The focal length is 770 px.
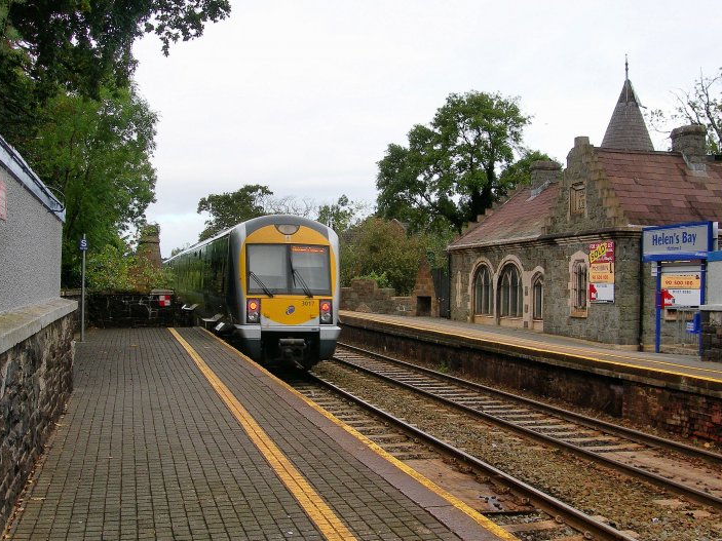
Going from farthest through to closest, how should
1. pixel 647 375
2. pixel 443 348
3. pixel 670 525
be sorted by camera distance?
pixel 443 348 → pixel 647 375 → pixel 670 525

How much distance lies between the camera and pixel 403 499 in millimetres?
5922

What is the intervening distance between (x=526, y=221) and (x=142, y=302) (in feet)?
47.1

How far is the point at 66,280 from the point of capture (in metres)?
26.3

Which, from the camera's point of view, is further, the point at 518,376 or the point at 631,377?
the point at 518,376

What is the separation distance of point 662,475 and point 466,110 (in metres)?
42.0

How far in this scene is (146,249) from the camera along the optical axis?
130 ft

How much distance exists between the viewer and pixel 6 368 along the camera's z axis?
17.5 feet

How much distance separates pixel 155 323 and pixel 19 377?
61.7ft

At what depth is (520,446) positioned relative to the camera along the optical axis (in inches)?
410

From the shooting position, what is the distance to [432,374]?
59.1 feet

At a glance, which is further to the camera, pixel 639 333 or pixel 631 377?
pixel 639 333

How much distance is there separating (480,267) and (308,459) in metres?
24.4

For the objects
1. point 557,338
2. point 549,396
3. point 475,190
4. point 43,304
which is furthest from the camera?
point 475,190

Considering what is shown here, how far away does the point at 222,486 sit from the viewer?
619cm

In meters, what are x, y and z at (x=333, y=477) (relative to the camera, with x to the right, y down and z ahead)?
(-0.23, 1.75, 6.53)

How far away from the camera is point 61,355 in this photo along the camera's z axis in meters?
9.15

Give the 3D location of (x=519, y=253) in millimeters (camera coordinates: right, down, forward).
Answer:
(5585, -617, 27424)

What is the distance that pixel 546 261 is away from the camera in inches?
1002

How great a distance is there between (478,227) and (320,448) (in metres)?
27.6

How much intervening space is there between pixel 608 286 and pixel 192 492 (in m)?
17.9

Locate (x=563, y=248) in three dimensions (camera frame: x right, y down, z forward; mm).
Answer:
(6357, -678, 24417)
